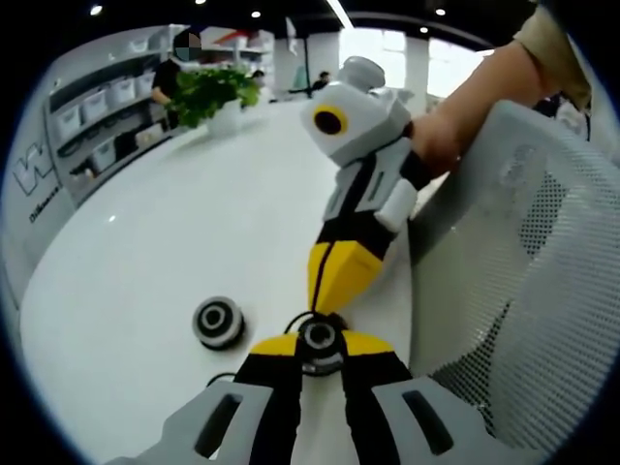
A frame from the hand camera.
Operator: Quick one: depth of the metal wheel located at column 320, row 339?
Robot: The camera is 12.6 cm from the metal wheel located at column 320, row 339.
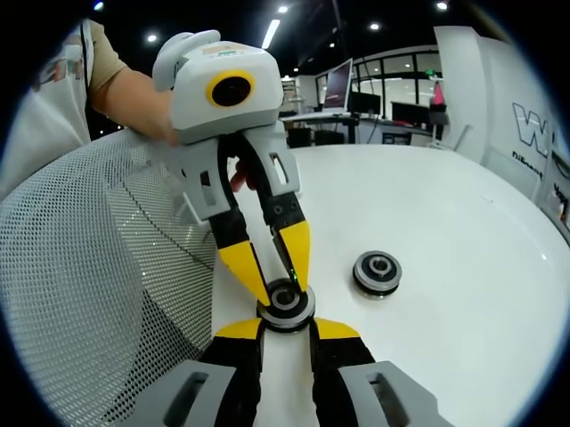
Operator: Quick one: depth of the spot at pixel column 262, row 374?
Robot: The camera is 9.5 cm from the spot at pixel column 262, row 374.
